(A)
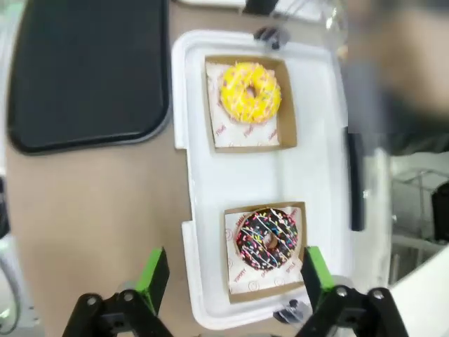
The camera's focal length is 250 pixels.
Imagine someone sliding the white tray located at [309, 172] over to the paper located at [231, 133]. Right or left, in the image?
left
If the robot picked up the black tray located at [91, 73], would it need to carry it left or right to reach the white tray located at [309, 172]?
right
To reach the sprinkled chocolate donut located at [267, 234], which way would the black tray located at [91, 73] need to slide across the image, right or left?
right
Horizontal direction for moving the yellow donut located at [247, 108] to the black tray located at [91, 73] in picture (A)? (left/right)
left
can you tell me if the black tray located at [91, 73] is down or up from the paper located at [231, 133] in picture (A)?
up
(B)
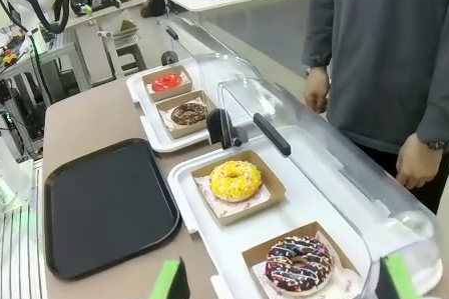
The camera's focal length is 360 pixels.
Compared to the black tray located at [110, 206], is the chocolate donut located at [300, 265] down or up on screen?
down
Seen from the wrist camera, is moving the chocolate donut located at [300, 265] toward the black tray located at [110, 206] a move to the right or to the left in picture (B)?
left
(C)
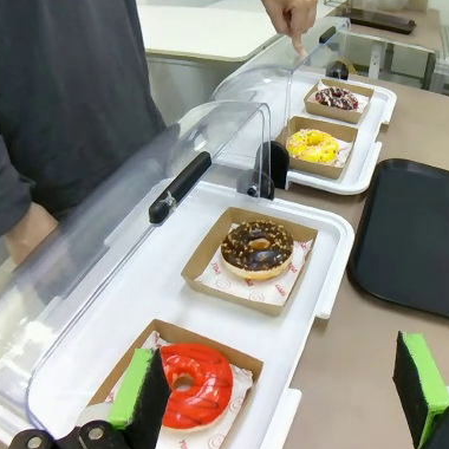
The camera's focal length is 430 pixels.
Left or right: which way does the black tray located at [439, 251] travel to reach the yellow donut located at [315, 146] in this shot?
left
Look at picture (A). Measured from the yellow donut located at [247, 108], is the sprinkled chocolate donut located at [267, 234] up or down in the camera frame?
down
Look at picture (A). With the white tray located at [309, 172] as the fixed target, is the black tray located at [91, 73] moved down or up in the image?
down
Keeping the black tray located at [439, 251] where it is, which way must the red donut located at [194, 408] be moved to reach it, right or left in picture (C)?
right
